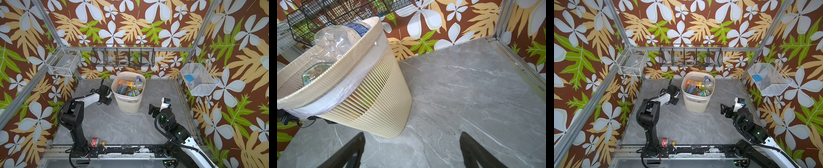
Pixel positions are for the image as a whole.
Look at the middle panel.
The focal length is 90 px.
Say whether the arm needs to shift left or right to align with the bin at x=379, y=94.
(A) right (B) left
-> (B) left
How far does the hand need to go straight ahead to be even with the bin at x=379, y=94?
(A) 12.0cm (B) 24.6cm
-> (A) 12.0cm
